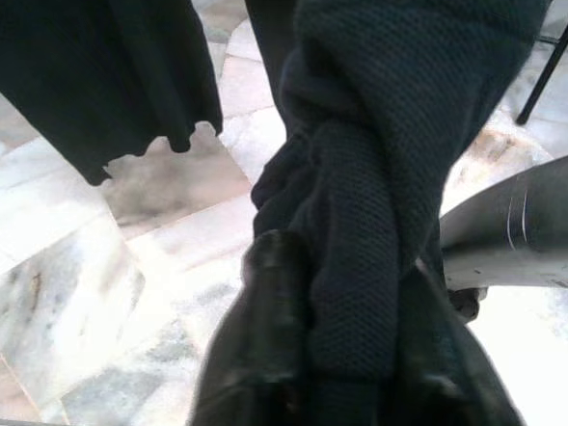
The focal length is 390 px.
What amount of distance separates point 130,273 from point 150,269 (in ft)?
0.15

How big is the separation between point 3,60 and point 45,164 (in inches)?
19.56

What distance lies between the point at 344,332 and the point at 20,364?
998 millimetres

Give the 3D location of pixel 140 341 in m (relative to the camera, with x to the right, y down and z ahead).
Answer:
(-0.301, 0.272, 0.833)

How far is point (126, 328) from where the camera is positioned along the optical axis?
84.6cm

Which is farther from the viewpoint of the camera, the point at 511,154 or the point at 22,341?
the point at 511,154

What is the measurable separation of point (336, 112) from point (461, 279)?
378 millimetres

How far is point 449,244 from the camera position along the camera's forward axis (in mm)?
375

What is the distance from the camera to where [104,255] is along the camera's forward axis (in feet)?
3.00

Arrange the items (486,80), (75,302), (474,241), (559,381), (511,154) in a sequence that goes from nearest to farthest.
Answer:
(486,80), (474,241), (559,381), (75,302), (511,154)

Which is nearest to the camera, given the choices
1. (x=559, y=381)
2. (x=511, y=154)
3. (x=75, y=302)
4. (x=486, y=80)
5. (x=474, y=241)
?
(x=486, y=80)

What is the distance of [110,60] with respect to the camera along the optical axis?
0.64 meters

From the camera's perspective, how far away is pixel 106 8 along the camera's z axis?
569 mm

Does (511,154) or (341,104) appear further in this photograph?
(511,154)

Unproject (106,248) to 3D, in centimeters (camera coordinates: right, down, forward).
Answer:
(-40.9, 8.2, 92.1)

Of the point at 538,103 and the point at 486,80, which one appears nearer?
the point at 486,80

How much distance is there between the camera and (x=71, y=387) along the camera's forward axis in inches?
31.68

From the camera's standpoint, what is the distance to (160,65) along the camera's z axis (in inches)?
25.98

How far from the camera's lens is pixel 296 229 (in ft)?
0.27

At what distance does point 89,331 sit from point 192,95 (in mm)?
542

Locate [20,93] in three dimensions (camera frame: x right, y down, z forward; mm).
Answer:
(-416, -190, 633)

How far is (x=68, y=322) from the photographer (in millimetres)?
859

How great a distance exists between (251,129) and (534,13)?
1.01 metres
